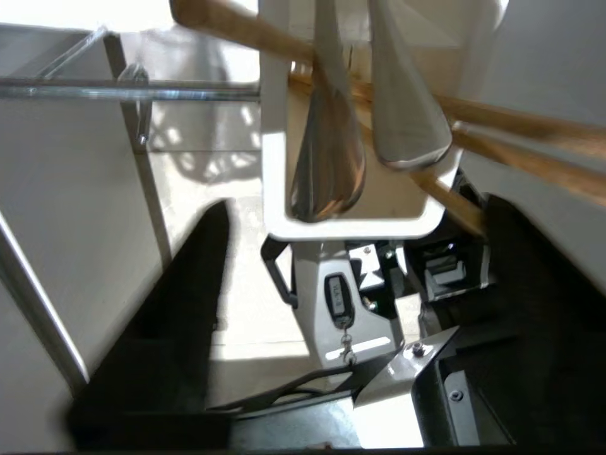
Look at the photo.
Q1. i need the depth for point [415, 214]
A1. 179 millimeters.

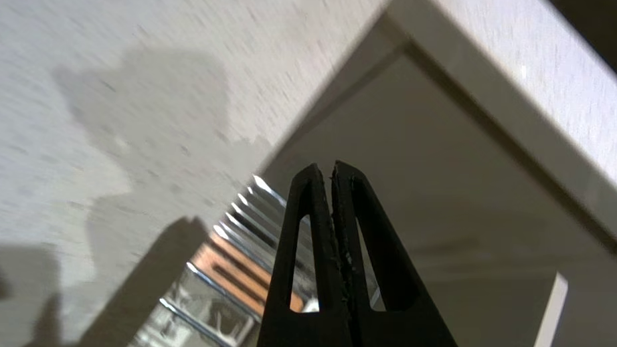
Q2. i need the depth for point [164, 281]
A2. 210 millimeters.

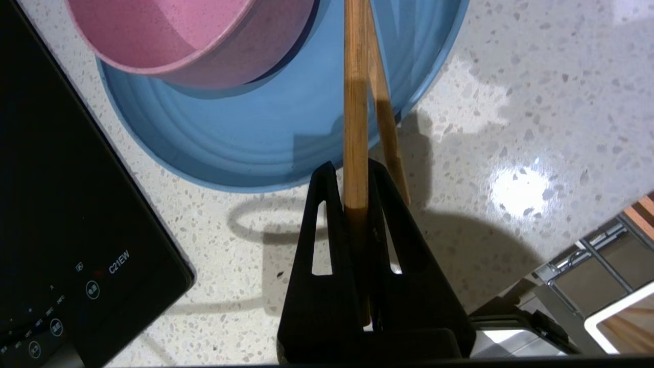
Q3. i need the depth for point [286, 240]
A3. 186 millimeters.

